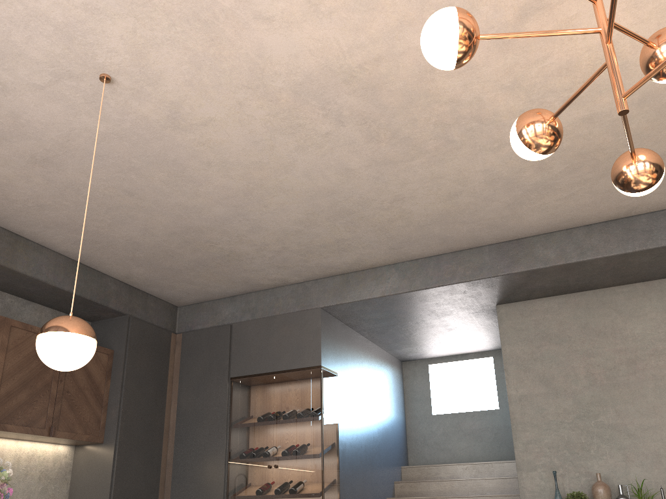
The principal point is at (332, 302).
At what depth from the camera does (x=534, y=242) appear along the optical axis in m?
4.75

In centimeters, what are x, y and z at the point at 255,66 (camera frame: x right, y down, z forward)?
(-39, -119, 291)

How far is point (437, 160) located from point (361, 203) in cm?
71

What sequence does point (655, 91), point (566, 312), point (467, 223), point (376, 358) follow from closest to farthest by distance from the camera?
point (655, 91) < point (467, 223) < point (566, 312) < point (376, 358)

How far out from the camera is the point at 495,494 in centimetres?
574

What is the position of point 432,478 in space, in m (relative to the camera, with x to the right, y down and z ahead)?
(1.15, 2.03, 6.60)

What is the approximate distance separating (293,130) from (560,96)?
151 centimetres

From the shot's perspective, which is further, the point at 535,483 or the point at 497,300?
the point at 497,300

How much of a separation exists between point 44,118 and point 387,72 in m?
1.94

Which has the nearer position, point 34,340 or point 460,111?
point 460,111

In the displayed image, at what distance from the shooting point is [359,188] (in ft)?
13.2

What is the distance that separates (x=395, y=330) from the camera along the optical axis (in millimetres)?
6183

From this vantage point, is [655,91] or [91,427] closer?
[655,91]

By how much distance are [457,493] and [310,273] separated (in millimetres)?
2892

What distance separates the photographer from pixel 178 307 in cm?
623

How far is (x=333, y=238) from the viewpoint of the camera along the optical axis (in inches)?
187

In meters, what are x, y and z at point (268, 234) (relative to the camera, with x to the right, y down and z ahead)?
(-0.52, -0.55, 4.65)

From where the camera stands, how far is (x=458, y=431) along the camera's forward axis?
6.93 meters

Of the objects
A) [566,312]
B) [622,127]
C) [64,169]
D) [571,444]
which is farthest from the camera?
[566,312]

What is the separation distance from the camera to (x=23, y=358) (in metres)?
4.59

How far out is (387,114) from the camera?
3.28m

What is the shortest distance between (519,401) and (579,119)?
2653mm

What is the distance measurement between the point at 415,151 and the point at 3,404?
3569 mm
